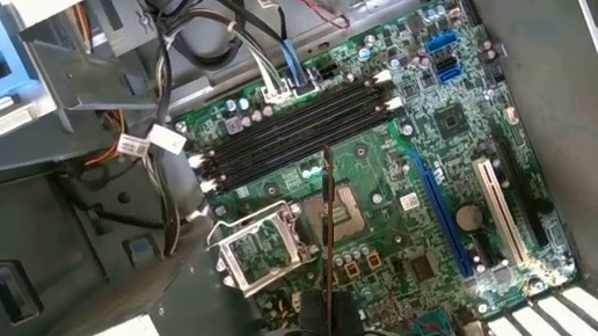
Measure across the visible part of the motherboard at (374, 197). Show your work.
Real size ≈ 25.2 cm
Opposite edges: (218, 265), (526, 132)
Size in pixels = √((526 - 218)² + (265 - 132)²) = 335 px
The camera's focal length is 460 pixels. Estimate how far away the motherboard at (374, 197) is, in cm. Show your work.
Distance = focal length × real size / size in pixels = 460 × 25.2 / 335 = 34.6 cm
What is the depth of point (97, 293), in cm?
34.2
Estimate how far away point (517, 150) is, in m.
0.347
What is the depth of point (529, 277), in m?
0.362
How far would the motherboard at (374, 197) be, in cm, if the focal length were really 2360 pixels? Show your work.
Distance = focal length × real size / size in pixels = 2360 × 25.2 / 335 = 177.5 cm
